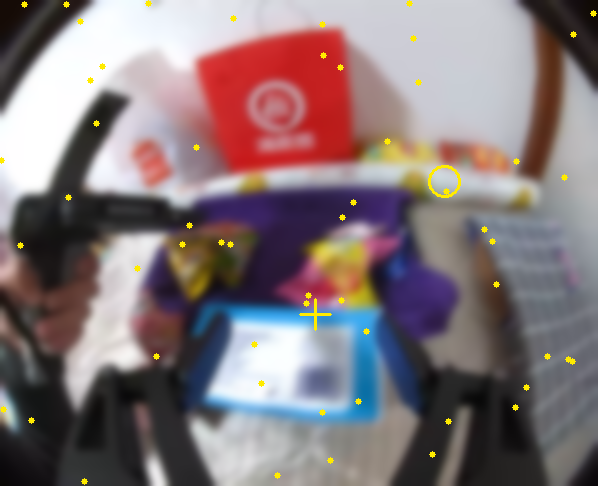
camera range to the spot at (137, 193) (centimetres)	40.4
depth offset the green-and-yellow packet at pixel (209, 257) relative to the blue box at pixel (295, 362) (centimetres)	9.7
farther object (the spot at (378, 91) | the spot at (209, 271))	spot at (378, 91)
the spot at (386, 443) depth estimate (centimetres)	13.9
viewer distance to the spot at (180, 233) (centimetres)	25.4
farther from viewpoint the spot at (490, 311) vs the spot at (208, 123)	spot at (208, 123)
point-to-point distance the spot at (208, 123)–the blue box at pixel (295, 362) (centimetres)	43.2
